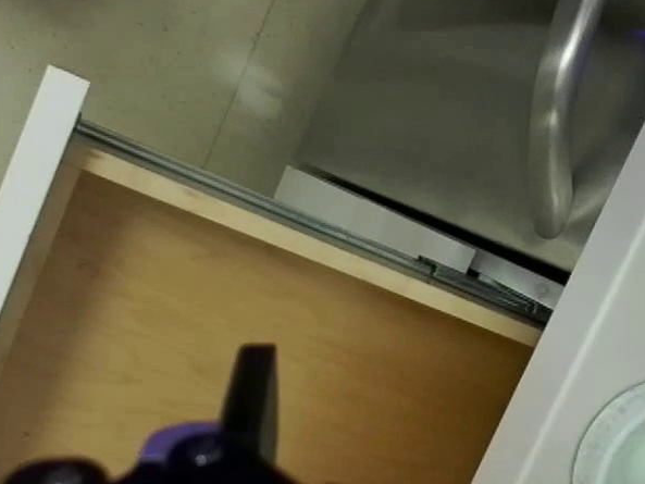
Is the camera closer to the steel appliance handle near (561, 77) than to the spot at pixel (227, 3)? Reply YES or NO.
YES
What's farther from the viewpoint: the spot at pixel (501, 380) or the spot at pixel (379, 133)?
The spot at pixel (379, 133) is the farther one.
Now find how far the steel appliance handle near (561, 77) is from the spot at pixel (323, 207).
Around 518 millimeters.
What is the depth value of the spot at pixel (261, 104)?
About 1284 millimeters from the camera.
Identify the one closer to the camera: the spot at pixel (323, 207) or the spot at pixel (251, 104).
I'd say the spot at pixel (323, 207).
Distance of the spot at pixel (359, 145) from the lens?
It's 957 millimeters away.
